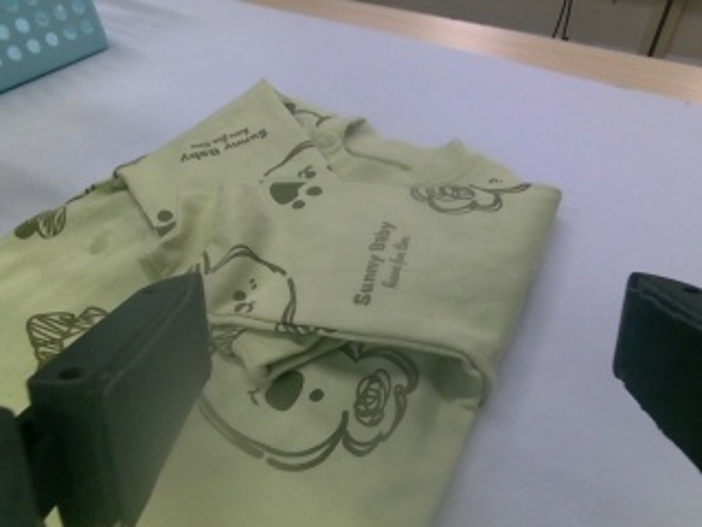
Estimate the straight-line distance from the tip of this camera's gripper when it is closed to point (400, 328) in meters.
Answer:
0.06

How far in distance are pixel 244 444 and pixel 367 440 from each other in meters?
0.04

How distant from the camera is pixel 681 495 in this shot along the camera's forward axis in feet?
0.47

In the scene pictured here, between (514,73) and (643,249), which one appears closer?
(643,249)

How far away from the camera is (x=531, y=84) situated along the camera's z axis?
317 mm

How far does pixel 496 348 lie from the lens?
0.17 m

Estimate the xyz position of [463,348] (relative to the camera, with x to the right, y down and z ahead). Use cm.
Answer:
(3.9, 2.9, 16.1)

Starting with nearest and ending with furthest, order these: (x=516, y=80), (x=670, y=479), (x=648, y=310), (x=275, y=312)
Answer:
(x=648, y=310) < (x=670, y=479) < (x=275, y=312) < (x=516, y=80)

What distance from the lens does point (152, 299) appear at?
0.09 meters

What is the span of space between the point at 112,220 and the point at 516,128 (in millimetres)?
232

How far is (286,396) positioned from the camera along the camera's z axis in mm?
174

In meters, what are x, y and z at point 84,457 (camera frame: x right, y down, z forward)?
(-0.034, 0.025, 0.063)

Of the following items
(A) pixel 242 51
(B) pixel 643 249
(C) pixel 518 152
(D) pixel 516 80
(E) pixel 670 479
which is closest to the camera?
(E) pixel 670 479

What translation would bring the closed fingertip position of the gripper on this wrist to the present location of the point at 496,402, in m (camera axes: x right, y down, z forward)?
(0.039, 0.044, 0.056)

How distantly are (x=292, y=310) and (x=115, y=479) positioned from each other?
121 mm

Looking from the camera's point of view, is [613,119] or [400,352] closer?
[400,352]

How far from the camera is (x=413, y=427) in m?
0.16

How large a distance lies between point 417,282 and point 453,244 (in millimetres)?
28

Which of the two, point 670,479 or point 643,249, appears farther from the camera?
point 643,249

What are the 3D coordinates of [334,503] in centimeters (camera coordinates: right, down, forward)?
(-0.5, 7.4, 14.6)

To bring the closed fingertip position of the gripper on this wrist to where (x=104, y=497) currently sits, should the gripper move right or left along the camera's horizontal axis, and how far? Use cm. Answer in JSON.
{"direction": "left", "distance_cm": 4.6}

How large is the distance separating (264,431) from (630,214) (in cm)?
19.4

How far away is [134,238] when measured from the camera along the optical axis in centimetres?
23.7

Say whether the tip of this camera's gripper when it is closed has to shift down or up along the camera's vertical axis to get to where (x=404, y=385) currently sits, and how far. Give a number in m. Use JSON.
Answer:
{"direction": "down", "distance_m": 0.037}

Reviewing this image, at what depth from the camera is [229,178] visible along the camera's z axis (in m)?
0.26

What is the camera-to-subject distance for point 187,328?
0.09 m

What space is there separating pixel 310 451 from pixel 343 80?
0.881 feet
